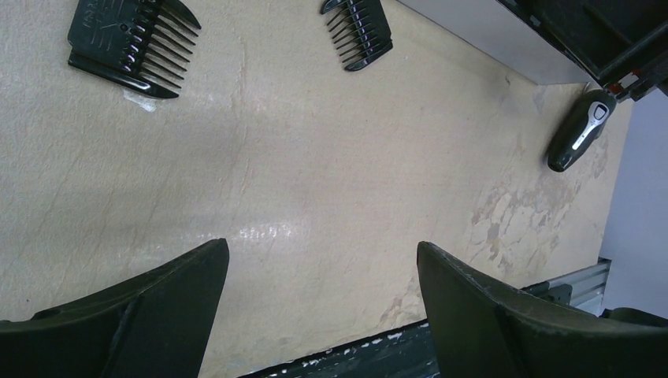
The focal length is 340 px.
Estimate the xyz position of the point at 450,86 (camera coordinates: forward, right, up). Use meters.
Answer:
(0.304, 0.100, 0.095)

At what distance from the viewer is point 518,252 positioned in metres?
0.444

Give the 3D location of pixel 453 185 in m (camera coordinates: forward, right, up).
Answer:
(0.334, 0.113, 0.006)

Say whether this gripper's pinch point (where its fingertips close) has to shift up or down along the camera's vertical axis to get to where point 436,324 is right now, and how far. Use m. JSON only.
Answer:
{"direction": "down", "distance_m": 0.022}

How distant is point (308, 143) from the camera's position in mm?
230

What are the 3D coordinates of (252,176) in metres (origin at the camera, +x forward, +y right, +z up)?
(0.211, -0.054, 0.010)

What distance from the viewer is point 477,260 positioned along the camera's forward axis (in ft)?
1.270

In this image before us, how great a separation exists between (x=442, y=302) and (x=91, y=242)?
168mm

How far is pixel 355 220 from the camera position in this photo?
268 millimetres

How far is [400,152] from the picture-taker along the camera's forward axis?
282 mm

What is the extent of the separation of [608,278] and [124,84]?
2.798ft

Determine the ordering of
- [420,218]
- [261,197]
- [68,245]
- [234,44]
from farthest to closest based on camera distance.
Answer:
[420,218] → [261,197] → [234,44] → [68,245]

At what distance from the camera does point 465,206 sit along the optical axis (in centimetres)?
35.3

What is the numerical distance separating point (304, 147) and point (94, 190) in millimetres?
120

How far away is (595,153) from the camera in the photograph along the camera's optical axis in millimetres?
540

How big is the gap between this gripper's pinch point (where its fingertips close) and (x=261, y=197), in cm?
8.3

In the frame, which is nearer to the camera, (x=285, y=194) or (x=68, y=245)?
(x=68, y=245)

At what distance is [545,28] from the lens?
0.254 metres

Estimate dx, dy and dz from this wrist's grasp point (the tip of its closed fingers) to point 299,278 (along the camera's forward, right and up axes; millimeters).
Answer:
(98, -21, -39)

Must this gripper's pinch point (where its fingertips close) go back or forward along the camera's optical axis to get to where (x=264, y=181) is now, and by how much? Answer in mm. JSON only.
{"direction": "forward", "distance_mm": 68}

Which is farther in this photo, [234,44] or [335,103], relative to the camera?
[335,103]

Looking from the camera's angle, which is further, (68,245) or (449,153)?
(449,153)

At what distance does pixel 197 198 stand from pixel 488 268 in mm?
348

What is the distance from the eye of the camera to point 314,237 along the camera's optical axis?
0.247 meters

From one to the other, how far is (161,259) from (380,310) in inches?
7.56

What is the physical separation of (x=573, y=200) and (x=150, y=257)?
1.892ft

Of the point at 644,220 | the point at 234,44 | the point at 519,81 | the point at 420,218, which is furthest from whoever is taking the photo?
the point at 644,220
